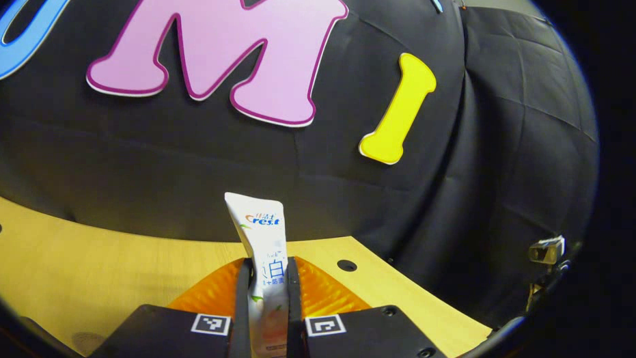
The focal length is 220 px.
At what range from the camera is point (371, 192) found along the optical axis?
1.879 feet

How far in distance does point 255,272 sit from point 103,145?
30.8cm

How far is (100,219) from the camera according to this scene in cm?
25.1

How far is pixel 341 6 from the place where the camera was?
0.29m

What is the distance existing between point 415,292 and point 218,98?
625 mm

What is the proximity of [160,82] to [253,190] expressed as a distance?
259 mm

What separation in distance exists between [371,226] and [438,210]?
0.990 ft

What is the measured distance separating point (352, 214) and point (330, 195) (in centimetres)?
12.3

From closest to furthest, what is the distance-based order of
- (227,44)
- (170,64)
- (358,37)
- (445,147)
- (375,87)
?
(170,64) < (227,44) < (358,37) < (375,87) < (445,147)

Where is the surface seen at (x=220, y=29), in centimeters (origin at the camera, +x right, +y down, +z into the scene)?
(-12.1, -23.2, 21.0)

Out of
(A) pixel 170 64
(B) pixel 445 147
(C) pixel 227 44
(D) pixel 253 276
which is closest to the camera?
(D) pixel 253 276

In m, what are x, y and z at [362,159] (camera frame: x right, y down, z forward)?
(0.102, -0.049, 0.491)

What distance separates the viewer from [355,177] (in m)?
0.51

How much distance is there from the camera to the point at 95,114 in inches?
6.67

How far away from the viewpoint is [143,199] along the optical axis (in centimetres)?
28.1

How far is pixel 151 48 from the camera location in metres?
0.17

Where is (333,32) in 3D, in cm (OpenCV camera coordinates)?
(4.4, -28.9, 30.7)

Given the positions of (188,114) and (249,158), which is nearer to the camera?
(188,114)

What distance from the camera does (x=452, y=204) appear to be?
73.6 centimetres

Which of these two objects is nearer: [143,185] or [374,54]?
[143,185]

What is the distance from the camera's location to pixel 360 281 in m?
0.45

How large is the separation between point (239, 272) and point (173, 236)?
0.35 meters

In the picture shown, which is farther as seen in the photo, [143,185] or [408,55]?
[408,55]
